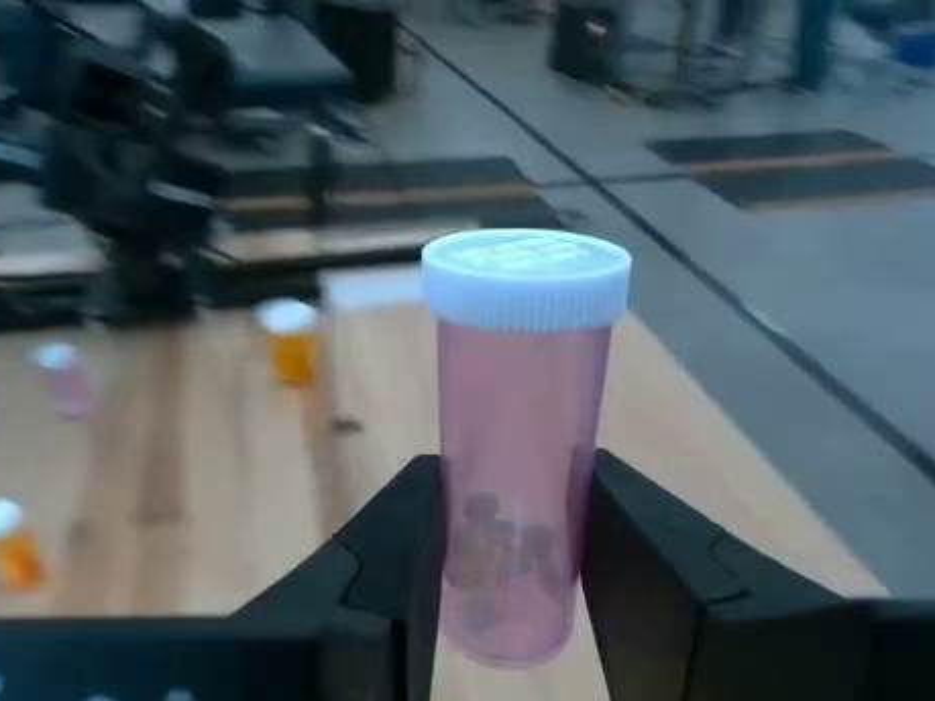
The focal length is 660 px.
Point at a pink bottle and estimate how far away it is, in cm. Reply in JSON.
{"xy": [526, 286], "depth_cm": 8.4}
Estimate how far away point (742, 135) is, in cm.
399.8
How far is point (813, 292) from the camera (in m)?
2.523
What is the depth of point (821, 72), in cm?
447.1
